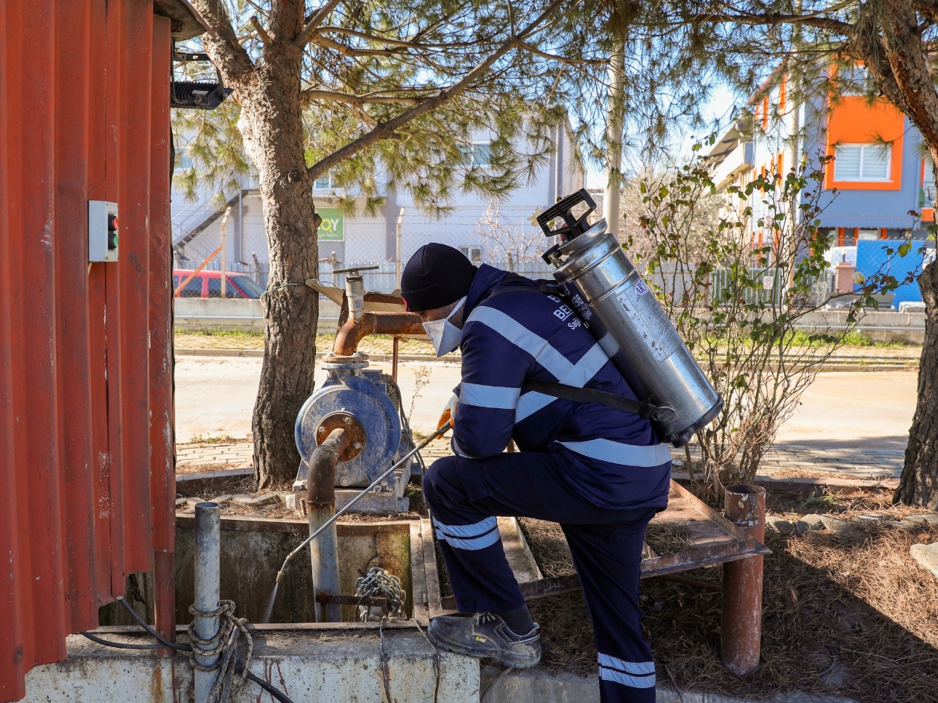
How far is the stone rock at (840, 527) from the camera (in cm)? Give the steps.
Opposite edges: (822, 524), (865, 534)
Actual size ≈ 23.8 cm
Size in the image = √((865 - 822)² + (534 - 524)²) = 44 px
Focal length ≈ 850 px
Depth = focal length · actual size / size in the image = 850 · 23.8 / 44 = 459.8 cm
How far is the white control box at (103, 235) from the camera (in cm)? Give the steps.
Opposite edges: (103, 200), (103, 261)
Actual size ≈ 17.4 cm
Size in the image = 261 - 200 = 61 px
Depth = focal length · actual size / size in the image = 850 · 17.4 / 61 = 242.5 cm
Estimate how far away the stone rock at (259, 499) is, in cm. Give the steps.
Opposite edges: (232, 501), (280, 497)
Actual size ≈ 30.4 cm
Size in the image = √((280 - 232)² + (501 - 497)²) = 48 px
Depth = focal length · actual size / size in the image = 850 · 30.4 / 48 = 538.3 cm
